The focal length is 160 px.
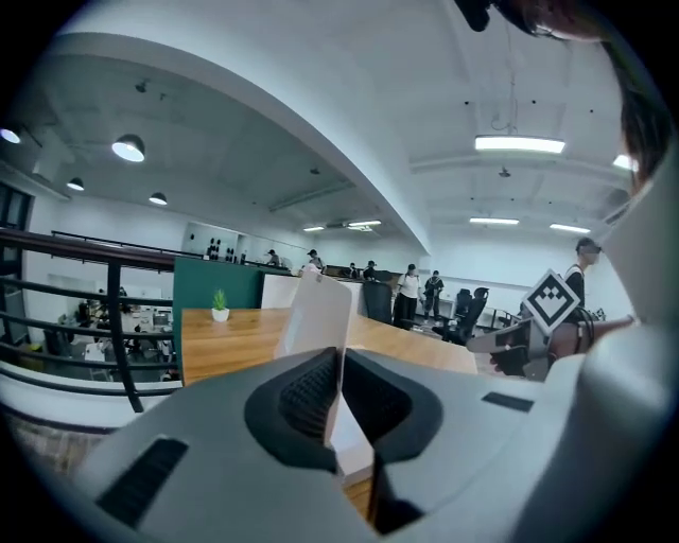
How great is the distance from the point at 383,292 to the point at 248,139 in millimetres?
3891

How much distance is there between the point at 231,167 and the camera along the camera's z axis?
134.85 inches

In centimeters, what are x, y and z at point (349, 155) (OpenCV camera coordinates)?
(10.8, -114.5, 138.8)

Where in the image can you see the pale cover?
(315, 313)

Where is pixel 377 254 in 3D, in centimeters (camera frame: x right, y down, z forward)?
(148.1, -63.0, 604.2)

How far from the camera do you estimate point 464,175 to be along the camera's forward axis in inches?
101.10

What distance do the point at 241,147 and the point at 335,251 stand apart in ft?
16.437

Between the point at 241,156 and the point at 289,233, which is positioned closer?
the point at 241,156

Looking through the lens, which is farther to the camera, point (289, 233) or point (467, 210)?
point (289, 233)

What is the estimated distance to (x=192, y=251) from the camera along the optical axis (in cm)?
417.9

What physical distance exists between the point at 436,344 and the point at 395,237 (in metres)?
5.514

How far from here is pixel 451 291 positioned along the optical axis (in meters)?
4.526

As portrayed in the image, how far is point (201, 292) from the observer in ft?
2.040

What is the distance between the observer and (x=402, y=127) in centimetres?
203.4

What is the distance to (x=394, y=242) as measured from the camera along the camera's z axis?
572.8 centimetres

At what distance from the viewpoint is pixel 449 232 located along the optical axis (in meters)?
4.657

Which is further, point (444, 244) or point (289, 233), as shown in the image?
point (289, 233)

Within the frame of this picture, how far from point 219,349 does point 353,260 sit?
6231 millimetres
